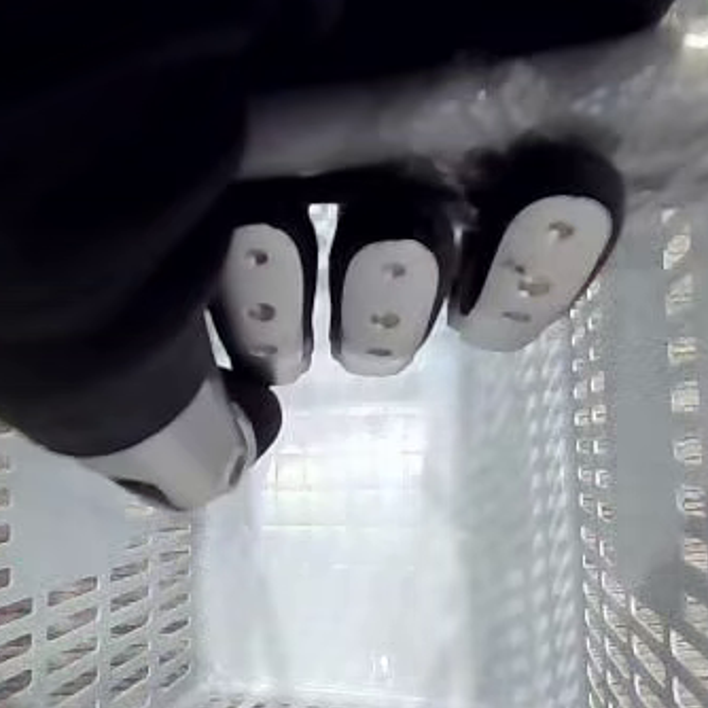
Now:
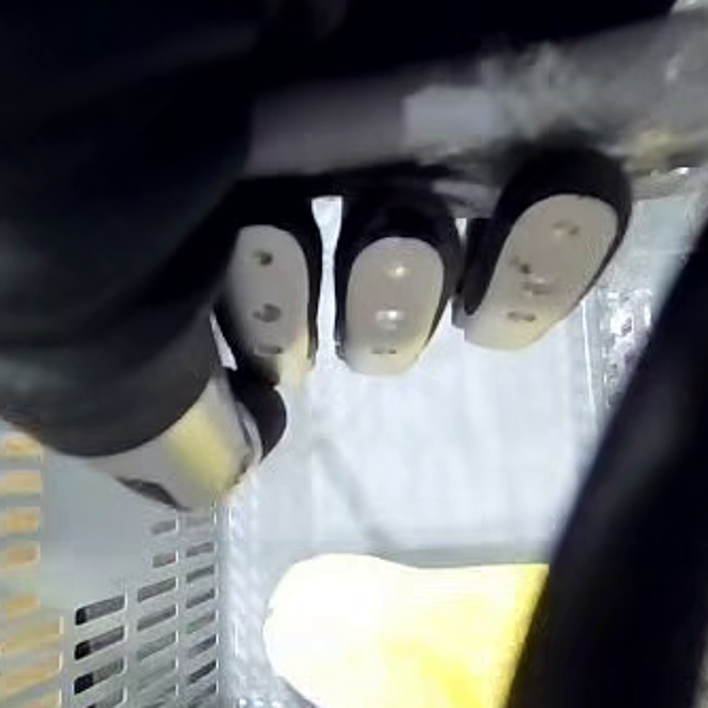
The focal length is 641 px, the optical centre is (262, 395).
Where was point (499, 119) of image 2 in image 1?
moved
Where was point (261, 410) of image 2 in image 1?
on the gripper
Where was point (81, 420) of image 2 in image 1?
on the gripper
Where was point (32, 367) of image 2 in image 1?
on the gripper
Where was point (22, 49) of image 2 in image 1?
on the gripper
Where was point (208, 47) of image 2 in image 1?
on the gripper
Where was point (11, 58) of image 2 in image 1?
on the gripper
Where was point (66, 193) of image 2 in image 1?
on the gripper
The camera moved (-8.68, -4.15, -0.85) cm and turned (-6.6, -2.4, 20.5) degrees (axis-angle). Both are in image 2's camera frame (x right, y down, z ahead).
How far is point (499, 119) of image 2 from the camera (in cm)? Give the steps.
In image 1: it moved, so can't triangulate
Estimated depth ≈ 7.1 cm
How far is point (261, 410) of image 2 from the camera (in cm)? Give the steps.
In image 1: it moves with the camera, so can't triangulate
Estimated depth ≈ 11.5 cm
